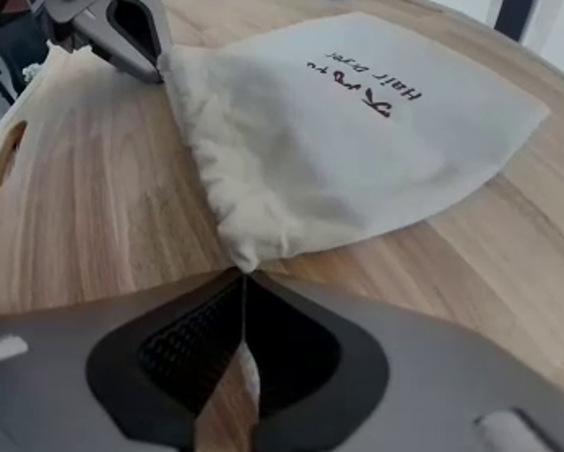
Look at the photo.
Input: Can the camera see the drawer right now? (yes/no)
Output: No.
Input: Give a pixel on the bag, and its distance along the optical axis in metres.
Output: [288, 168], 0.140 m
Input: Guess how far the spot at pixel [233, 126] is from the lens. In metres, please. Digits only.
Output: 0.147
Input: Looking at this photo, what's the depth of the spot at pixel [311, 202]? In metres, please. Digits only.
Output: 0.136
